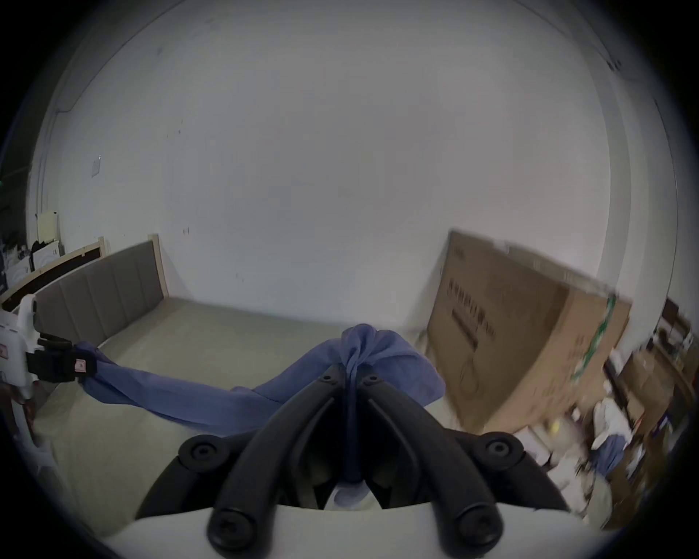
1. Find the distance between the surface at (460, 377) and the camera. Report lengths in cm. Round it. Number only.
56
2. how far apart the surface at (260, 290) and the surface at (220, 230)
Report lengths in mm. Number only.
347
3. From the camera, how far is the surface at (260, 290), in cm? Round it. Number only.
92
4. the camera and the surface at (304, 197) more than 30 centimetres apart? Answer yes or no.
yes
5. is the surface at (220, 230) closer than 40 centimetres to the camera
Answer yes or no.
no
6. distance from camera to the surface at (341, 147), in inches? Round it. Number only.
27
